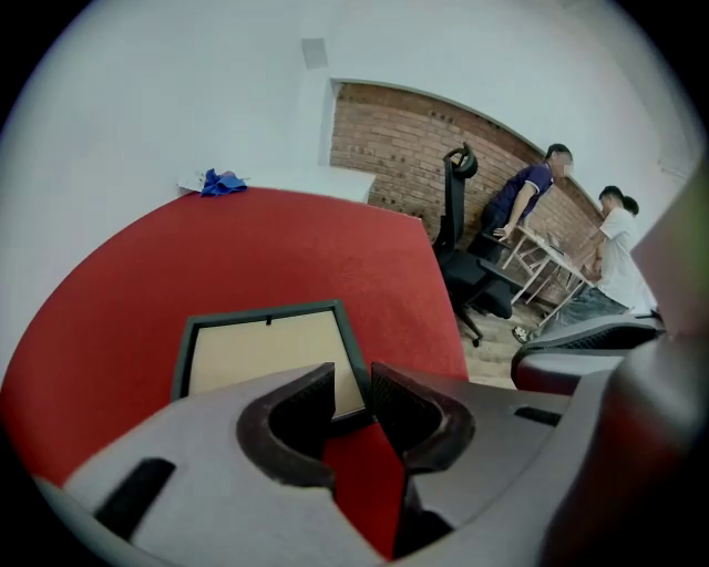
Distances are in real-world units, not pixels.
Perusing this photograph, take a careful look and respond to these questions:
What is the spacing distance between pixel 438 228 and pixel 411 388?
1.64 metres

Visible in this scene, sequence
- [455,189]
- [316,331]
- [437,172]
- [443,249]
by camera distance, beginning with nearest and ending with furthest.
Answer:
[316,331] < [455,189] < [443,249] < [437,172]

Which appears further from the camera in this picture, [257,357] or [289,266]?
[289,266]

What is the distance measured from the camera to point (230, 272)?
18.6cm

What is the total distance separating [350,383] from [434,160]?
5.080 ft

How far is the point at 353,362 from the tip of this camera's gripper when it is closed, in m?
0.02

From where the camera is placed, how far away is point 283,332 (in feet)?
0.45

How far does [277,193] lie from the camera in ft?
1.45

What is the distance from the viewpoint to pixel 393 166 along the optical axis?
1.17 meters

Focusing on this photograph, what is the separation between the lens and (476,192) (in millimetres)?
1139

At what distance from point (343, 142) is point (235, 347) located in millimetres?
1546

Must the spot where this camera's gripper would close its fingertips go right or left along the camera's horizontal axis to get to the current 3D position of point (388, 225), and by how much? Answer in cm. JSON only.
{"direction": "right", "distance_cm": 7.0}

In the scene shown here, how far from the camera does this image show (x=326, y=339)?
0.14m

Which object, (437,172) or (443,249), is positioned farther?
(437,172)

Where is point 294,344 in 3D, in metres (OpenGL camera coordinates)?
(-0.050, -0.052, -0.130)

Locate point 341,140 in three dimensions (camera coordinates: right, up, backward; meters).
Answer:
(-0.104, 1.143, -1.104)

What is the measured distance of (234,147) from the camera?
1.675 feet

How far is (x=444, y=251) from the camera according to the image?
88.2 centimetres

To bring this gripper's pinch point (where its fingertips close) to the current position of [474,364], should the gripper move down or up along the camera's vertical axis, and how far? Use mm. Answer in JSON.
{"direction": "down", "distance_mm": 527}

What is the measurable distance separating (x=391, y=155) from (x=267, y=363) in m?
1.51

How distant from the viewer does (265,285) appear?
0.18 meters

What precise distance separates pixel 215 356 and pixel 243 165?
0.88m

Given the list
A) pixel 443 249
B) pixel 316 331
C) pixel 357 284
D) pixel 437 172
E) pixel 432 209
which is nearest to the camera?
pixel 316 331

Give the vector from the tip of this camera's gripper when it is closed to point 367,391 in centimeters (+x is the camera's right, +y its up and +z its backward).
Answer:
(0.1, -2.7, 0.0)

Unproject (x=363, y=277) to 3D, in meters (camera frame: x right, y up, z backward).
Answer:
(0.012, 0.006, -0.221)

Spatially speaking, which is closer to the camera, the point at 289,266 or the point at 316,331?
the point at 316,331

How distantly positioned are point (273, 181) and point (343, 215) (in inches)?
16.16
